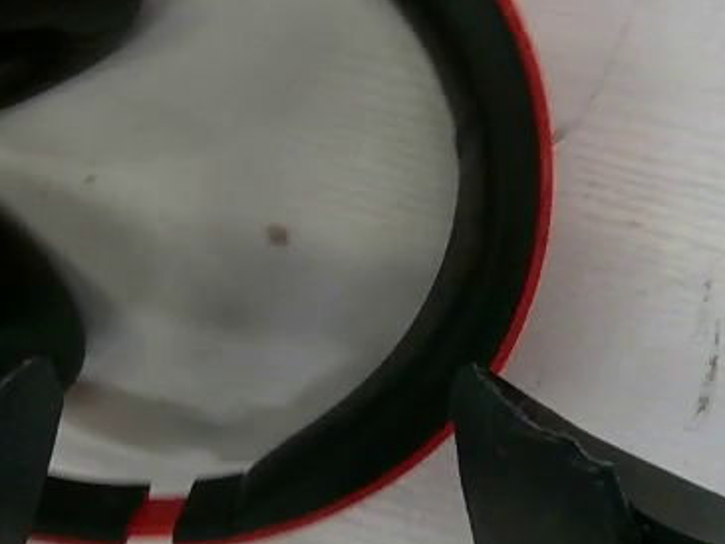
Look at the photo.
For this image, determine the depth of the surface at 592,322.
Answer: 0.196 m
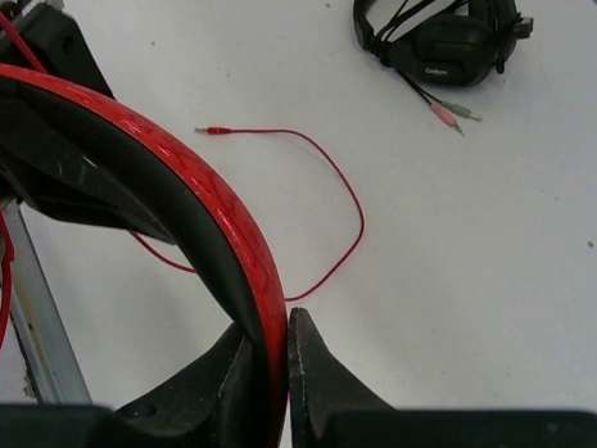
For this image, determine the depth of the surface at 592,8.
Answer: 0.620 m
